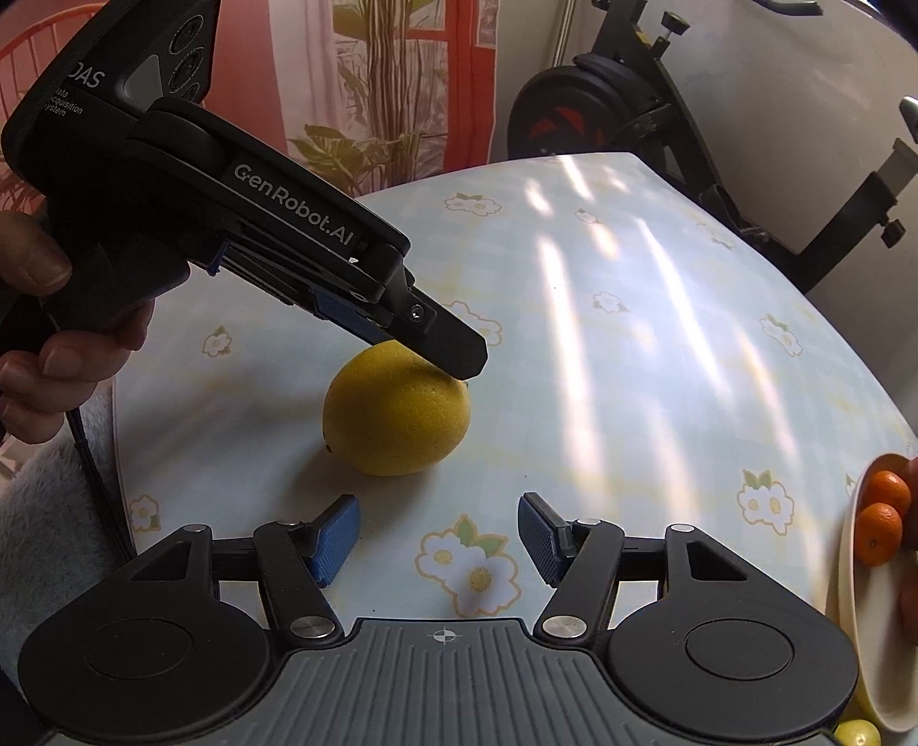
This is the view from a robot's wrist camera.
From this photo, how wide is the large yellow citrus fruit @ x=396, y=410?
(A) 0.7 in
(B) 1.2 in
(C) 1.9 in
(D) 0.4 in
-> C
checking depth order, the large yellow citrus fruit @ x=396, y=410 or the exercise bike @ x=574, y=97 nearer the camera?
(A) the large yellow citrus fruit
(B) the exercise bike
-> A
